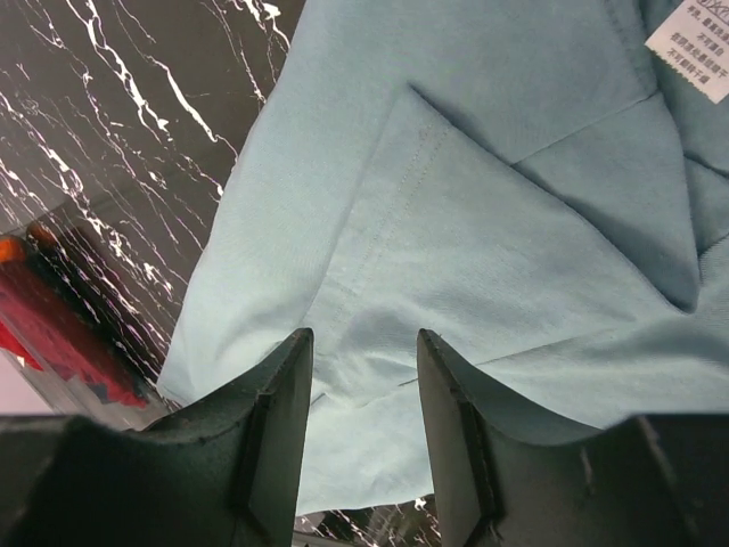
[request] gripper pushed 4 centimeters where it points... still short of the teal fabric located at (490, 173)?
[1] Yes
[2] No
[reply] 1
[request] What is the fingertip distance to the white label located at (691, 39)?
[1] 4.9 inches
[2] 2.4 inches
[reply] 1
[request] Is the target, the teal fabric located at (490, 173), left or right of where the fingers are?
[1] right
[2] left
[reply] 1
